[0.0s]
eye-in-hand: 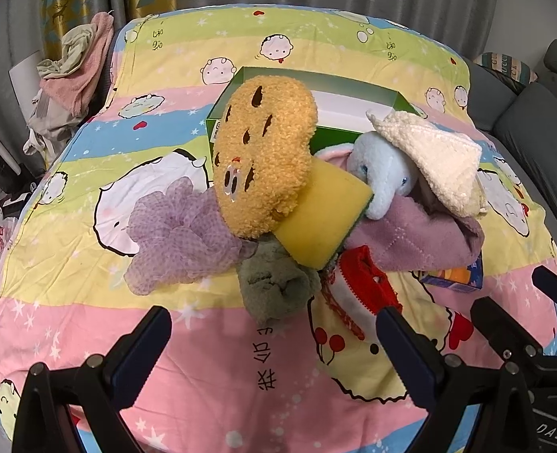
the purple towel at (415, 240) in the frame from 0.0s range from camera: 173 millimeters
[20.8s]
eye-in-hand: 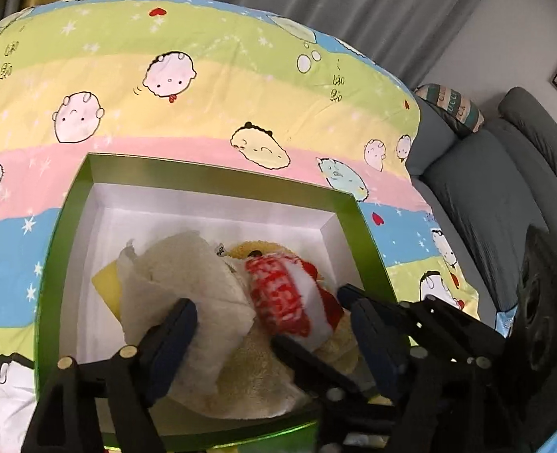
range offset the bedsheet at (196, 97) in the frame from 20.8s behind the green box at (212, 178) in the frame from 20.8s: 96 millimeters
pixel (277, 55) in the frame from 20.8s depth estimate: 327 millimeters
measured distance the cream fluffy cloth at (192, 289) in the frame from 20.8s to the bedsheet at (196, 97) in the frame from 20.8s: 294 millimeters
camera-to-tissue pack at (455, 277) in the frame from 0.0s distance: 180 millimeters
